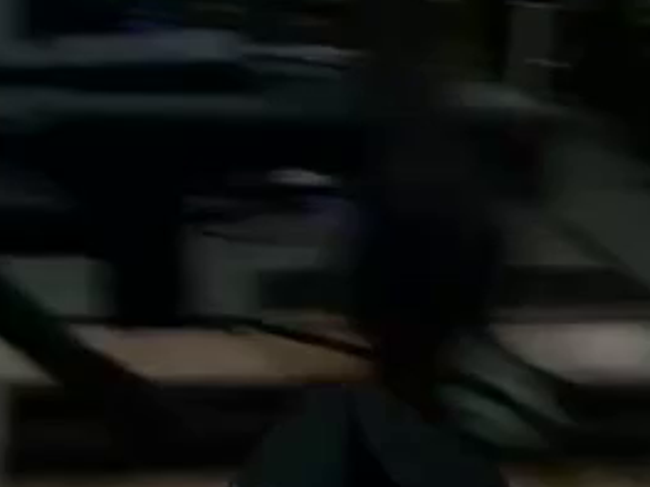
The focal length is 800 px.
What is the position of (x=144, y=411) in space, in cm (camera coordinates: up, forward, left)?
(-9.0, 41.9, 9.6)

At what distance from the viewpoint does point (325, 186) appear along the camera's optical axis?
721 millimetres

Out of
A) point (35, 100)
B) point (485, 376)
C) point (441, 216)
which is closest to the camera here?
point (441, 216)

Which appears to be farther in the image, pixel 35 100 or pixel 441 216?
pixel 35 100

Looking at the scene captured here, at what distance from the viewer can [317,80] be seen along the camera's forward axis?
0.804 meters

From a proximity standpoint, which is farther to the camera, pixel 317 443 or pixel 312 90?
pixel 312 90

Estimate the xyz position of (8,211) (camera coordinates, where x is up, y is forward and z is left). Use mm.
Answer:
(28, 696, 281)

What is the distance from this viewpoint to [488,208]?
16.46 inches

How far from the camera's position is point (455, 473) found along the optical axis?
0.077m

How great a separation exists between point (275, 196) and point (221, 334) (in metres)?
0.166

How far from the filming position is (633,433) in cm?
46.1

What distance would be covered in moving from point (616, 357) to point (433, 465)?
51.6cm

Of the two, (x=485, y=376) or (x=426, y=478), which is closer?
(x=426, y=478)

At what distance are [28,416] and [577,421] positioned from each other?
312mm

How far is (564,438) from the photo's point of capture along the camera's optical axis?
1.476 feet

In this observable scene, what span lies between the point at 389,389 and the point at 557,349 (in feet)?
0.516

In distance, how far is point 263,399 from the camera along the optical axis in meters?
0.479

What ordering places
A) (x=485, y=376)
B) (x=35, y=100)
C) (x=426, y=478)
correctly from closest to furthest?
(x=426, y=478)
(x=485, y=376)
(x=35, y=100)

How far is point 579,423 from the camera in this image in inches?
18.24

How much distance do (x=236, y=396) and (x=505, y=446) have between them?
0.157m

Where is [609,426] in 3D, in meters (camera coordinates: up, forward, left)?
(-0.104, 0.464, -0.161)

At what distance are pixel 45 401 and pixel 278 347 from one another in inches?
6.96

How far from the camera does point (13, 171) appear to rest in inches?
27.93
